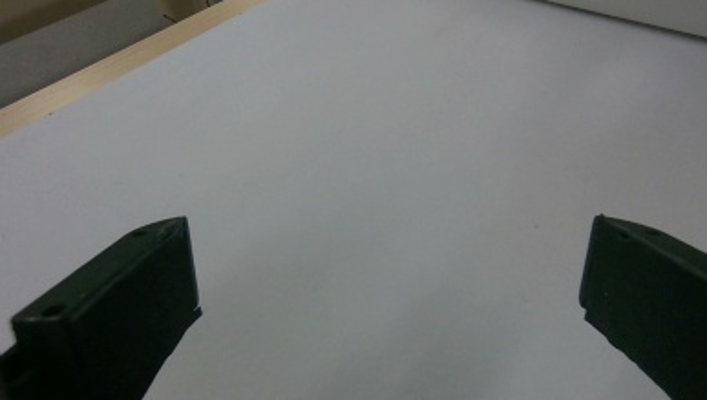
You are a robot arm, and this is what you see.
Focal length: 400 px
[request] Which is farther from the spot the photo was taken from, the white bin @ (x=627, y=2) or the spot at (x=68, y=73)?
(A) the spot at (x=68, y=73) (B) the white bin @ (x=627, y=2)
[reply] (A) the spot at (x=68, y=73)
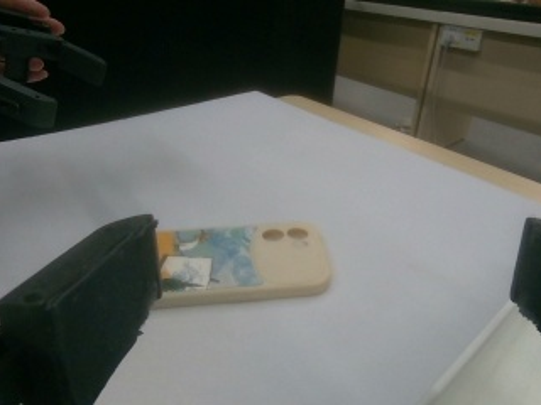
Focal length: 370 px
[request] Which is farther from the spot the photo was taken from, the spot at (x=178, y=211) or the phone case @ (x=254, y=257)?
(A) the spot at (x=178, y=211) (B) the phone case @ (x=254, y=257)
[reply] (A) the spot at (x=178, y=211)
